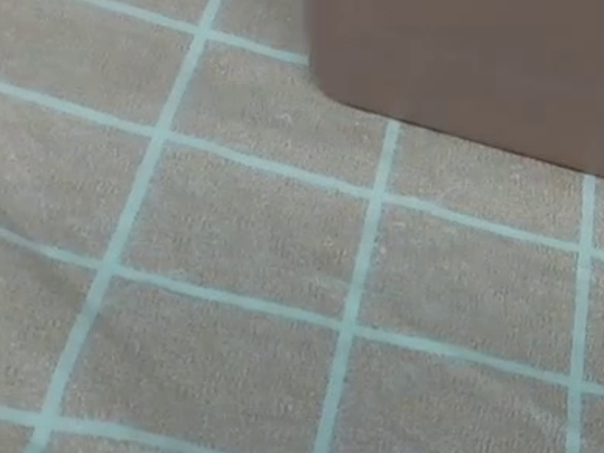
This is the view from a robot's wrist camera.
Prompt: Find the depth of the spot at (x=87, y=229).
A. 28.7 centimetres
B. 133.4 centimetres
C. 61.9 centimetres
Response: A

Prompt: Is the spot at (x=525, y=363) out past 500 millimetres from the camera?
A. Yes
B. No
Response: B

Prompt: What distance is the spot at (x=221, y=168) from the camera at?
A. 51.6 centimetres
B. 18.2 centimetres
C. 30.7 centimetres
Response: C

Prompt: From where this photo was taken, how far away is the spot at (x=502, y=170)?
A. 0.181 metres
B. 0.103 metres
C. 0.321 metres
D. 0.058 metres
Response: C

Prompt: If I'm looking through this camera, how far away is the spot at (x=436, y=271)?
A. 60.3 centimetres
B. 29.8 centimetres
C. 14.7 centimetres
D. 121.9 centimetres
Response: B

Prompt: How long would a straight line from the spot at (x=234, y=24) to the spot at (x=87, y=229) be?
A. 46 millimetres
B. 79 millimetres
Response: B

